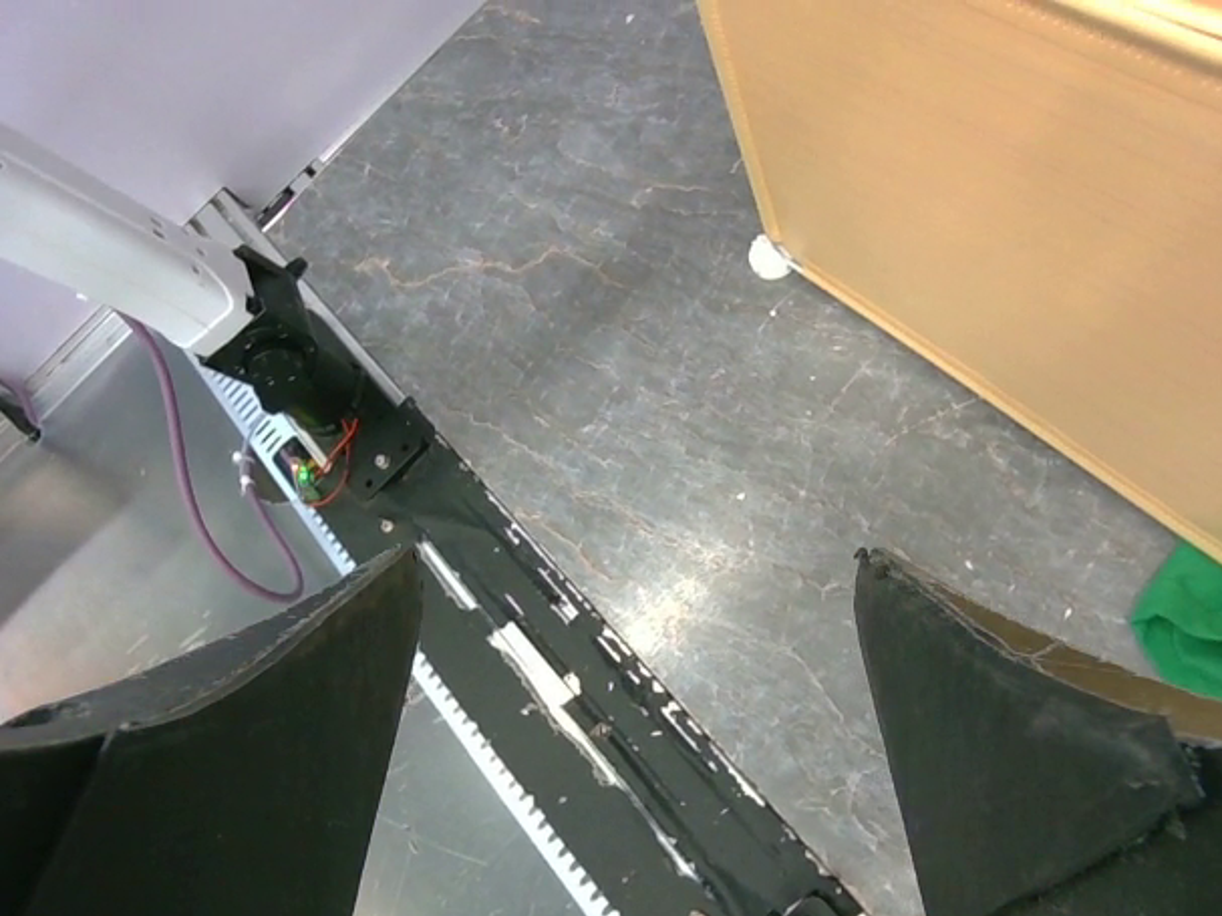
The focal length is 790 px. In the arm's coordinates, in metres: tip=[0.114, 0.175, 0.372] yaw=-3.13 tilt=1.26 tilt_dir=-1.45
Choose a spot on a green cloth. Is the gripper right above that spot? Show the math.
Green cloth: pixel (1214, 633)
Going straight down, the gripper lands at: (817, 710)
Offset right in the image: about 0.210 m
Offset up in the image: about 0.032 m
Image right, in the arm's axes = (cos(yaw), sin(yaw)) = (cos(-3.13), sin(-3.13)) = (-1.000, -0.012)
Image up, in the arm's axes = (-sin(yaw), cos(yaw)) = (0.012, -1.000)
Move = offset right * image right + offset up * image up = 0.210 * (-1.000, -0.012) + 0.032 * (0.012, -1.000) = (-0.210, -0.035) m
Target = tip + move = (0.114, 0.175) + (-0.210, -0.035) = (-0.096, 0.140) m
Distance to move = sqrt((-0.210)^2 + (-0.035)^2) = 0.213 m
Lined up (within 0.02 m)? 0.213 >= 0.02, so no
